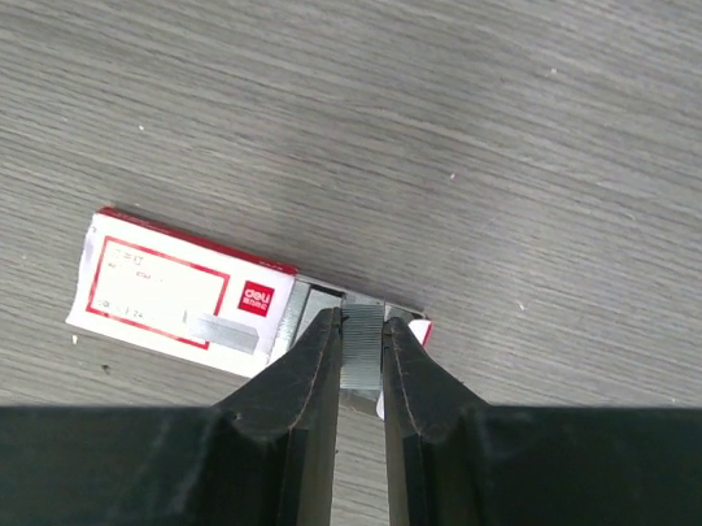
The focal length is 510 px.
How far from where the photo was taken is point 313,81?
17.1cm

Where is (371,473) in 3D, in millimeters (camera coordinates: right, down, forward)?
(8, 79, 190)

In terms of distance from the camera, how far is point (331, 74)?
170 millimetres

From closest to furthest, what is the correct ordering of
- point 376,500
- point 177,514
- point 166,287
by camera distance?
1. point 177,514
2. point 166,287
3. point 376,500

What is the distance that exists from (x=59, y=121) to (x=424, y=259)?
132mm

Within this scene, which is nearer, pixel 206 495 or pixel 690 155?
pixel 206 495

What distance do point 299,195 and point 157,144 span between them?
1.99 inches

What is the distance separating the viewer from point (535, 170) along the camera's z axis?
0.571 ft

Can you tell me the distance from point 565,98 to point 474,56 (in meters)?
0.03

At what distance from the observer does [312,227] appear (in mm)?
177

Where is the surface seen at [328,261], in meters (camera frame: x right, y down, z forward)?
(-0.008, 0.000, 0.179)

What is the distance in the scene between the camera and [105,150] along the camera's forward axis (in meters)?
0.17

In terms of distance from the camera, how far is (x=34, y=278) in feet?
0.59

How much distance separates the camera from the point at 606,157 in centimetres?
17.3

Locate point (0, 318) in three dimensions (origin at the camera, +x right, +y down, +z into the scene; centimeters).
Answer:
(-12.4, 2.0, 18.3)

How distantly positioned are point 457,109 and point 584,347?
0.10 m

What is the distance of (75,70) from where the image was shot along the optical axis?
171mm

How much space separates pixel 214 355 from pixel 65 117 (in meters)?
0.09

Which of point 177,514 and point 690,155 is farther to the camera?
point 690,155

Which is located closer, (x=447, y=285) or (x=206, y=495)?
(x=206, y=495)

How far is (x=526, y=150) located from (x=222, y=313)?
0.12 meters

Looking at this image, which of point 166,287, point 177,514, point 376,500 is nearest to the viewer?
point 177,514

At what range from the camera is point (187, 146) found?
0.17 metres
